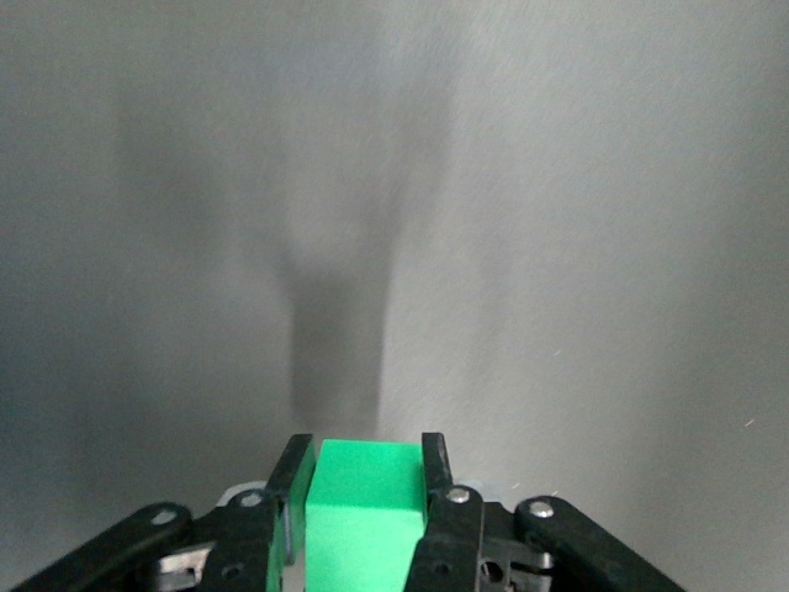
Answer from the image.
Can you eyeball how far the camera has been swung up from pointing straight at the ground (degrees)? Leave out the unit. 13
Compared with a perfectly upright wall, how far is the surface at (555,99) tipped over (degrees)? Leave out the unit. 90
